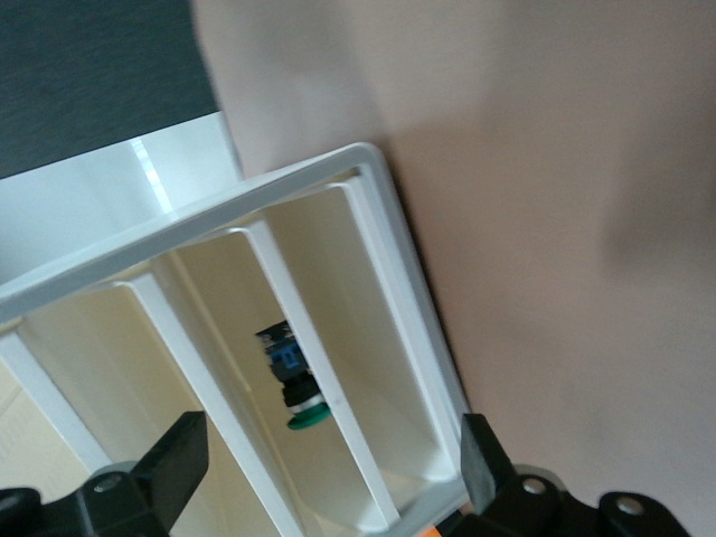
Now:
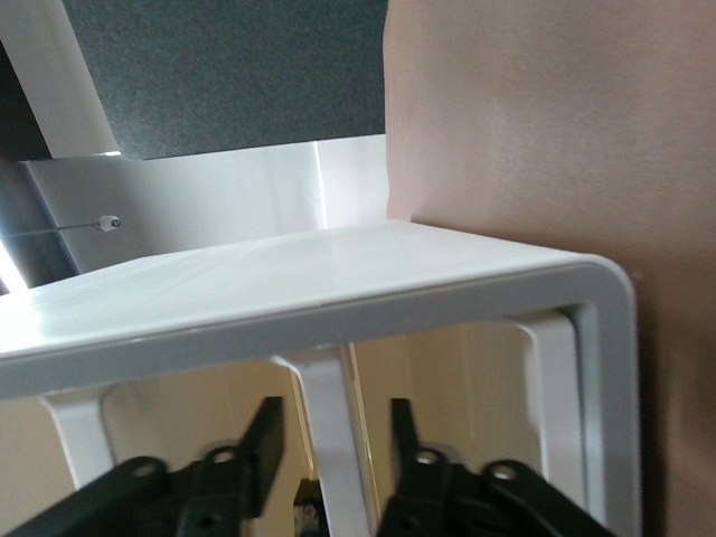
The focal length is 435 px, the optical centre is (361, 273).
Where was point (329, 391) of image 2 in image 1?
[262, 233]
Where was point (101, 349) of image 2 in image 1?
[149, 238]
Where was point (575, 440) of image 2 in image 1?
[379, 230]
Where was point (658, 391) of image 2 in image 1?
[406, 197]
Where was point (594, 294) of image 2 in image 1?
[364, 159]
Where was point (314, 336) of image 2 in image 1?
[249, 205]
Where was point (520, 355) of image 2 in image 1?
[345, 200]
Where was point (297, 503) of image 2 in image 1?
[257, 339]
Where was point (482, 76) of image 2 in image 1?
[288, 61]
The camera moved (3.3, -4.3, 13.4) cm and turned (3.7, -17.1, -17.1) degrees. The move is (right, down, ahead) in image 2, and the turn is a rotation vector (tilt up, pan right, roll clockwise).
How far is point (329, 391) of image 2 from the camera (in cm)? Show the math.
In image 1: (262, 233)
Lens distortion: small
Without the rotation = (262, 233) rotated by (-3.7, 17.1, 17.1) degrees = (403, 254)
Disparity in y = 254 - 391 = -137 px
Pixels from centre = 254 - 273 = -19 px
Depth = (focal length * move down - pixels from centre * move ahead) / disparity = (435 * (-4.3) - (-19) * 13.4) / (-137) = (-1870.5 - (-254.6)) / (-137) = -1615.9 / (-137) = 11.8 cm
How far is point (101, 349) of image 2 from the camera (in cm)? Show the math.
In image 1: (149, 238)
Lens distortion: small
Without the rotation = (149, 238) rotated by (-3.7, 17.1, 17.1) degrees = (305, 231)
Disparity in x = 305 - 101 = 204 px
Pixels from centre = 305 - 361 = -56 px
Depth = (focal length * move right - pixels from centre * move ahead) / disparity = (435 * 3.3 - (-56) * 13.4) / 204 = (1435.5 - (-750.4)) / 204 = 2185.9 / 204 = 10.7 cm
